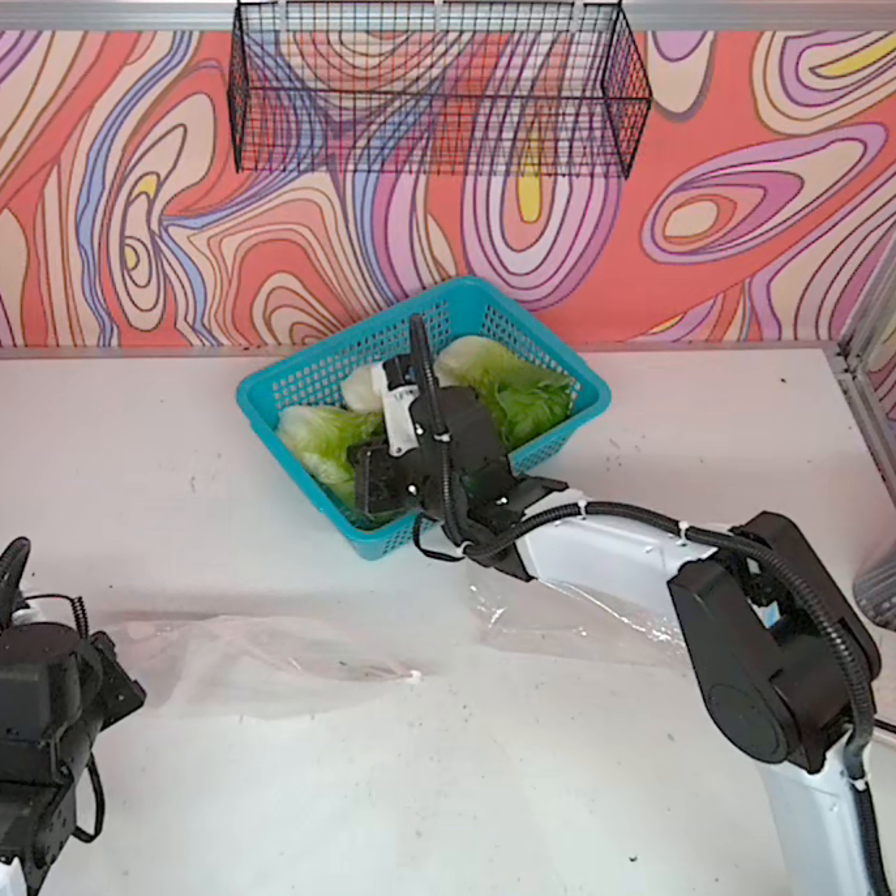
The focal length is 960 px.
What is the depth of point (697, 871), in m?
0.83
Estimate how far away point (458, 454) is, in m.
0.78
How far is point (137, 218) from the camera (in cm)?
111.3
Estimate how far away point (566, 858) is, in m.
0.84
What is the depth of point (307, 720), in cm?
91.5
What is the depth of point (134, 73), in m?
0.98
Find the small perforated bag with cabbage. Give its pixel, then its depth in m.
(256, 664), 0.756 m
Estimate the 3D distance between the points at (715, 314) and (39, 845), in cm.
101.2
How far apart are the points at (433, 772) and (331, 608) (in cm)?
19.9
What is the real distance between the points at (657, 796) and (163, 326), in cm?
79.5
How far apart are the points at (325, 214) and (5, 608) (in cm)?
60.8
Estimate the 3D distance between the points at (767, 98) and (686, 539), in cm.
62.9
